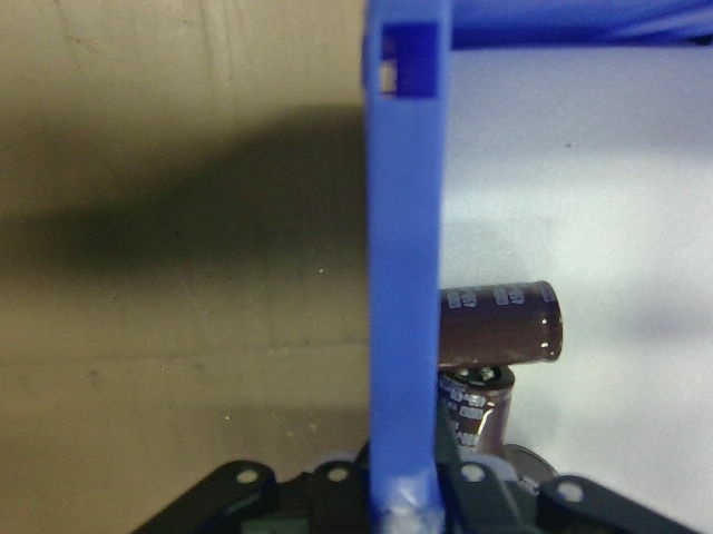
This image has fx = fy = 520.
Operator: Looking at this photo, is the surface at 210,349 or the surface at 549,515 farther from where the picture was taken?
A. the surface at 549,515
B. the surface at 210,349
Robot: B
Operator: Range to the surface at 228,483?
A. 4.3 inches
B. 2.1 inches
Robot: A
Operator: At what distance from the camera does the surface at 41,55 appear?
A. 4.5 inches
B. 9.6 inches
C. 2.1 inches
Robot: B
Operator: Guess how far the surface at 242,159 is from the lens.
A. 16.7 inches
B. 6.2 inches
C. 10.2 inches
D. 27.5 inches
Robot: C
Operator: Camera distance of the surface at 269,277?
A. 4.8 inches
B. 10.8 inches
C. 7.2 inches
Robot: B
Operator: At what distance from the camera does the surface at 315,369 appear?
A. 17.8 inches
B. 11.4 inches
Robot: B
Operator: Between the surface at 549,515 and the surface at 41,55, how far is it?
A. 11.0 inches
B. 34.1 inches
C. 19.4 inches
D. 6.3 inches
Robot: A
